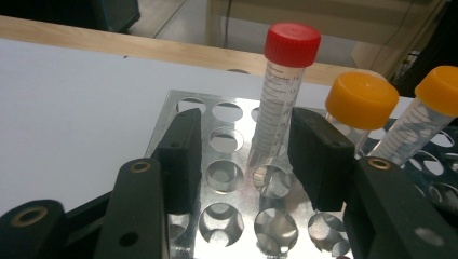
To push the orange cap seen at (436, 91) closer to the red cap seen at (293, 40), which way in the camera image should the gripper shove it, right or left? left
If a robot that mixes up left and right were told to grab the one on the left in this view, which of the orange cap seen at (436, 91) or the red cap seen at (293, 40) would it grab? the orange cap
